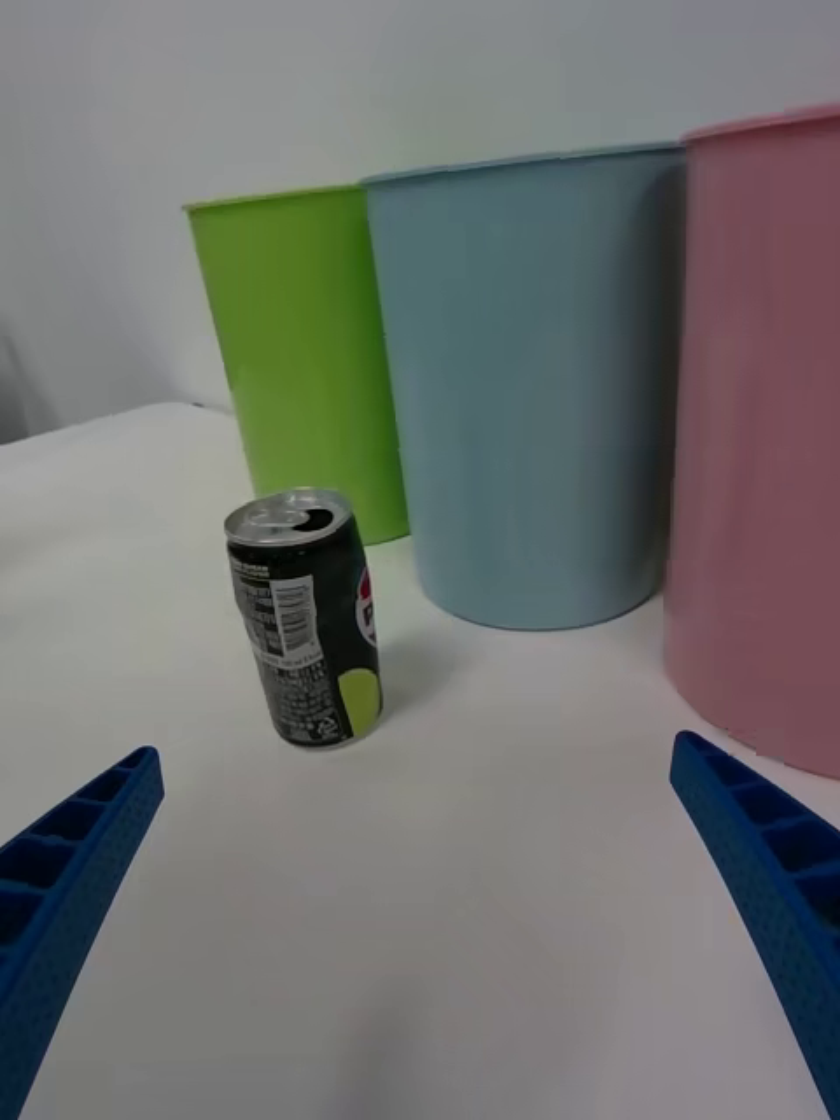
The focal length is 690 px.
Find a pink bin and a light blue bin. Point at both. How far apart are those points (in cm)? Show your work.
Pink bin: at (753, 573), depth ≈ 25.0 cm
Light blue bin: at (532, 352), depth ≈ 29.8 cm
Difference in the image plane ≈ 11.9 cm
Depth difference = 29.8 − 25.0 = 4.8 cm
Distance = √(difference in the image plane² + depth difference²) = √(11.9² + 4.8²) = 12.8 cm
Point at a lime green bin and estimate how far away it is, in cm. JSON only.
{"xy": [296, 305], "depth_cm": 40.2}
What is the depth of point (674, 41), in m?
0.345
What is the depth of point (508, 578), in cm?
35.7
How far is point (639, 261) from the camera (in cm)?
28.3
